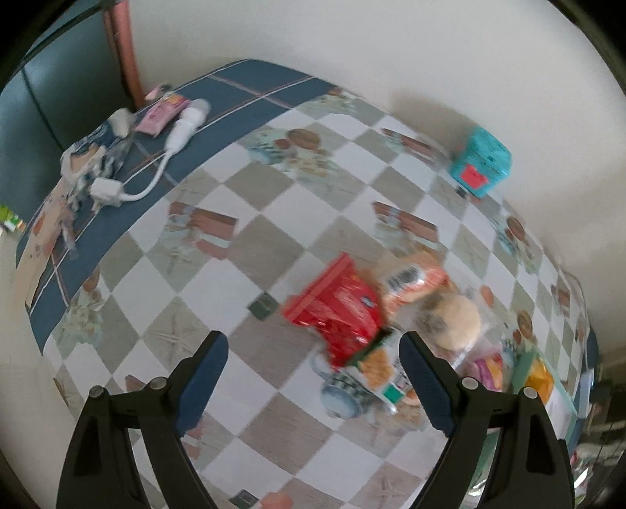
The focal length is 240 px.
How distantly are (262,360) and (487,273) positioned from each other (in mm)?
304

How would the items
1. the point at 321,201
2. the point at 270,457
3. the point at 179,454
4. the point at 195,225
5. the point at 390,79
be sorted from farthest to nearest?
the point at 390,79 → the point at 321,201 → the point at 195,225 → the point at 270,457 → the point at 179,454

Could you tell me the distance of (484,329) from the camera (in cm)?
19.6

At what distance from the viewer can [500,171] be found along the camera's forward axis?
9.75 inches

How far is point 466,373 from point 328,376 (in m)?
0.166

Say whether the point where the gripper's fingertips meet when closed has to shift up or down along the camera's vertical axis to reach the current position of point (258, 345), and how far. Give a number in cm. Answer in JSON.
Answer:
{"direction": "down", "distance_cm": 3.4}

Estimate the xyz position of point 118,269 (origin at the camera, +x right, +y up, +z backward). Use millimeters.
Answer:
(-219, 0, -208)

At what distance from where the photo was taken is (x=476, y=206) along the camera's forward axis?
12.35 inches

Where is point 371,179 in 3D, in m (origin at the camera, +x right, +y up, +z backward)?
(0.078, 0.118, -0.295)

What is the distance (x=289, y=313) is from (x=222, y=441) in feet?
0.458

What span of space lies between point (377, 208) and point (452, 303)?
5.56 inches

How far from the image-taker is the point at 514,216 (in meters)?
0.321

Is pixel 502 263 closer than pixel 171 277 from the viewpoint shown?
No

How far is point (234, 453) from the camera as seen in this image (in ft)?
0.538

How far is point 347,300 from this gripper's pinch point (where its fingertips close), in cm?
6.3

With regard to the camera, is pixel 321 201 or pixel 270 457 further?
pixel 321 201

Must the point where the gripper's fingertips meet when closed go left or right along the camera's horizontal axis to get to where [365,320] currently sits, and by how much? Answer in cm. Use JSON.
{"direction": "right", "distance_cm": 4.3}

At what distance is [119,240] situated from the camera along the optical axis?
0.719 ft

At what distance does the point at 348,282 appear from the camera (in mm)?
193

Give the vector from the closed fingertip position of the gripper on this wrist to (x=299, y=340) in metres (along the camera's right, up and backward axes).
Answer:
(-0.012, -0.031, -0.082)

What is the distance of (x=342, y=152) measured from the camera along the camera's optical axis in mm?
307

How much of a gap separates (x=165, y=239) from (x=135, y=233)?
4.8 cm

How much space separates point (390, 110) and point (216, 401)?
0.521 metres

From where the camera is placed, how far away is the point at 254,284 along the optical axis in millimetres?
226

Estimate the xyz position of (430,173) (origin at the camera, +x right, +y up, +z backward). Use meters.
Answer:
(0.185, 0.149, -0.321)

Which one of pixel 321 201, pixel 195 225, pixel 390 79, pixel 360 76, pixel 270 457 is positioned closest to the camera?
pixel 270 457

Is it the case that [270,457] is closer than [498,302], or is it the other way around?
[270,457]
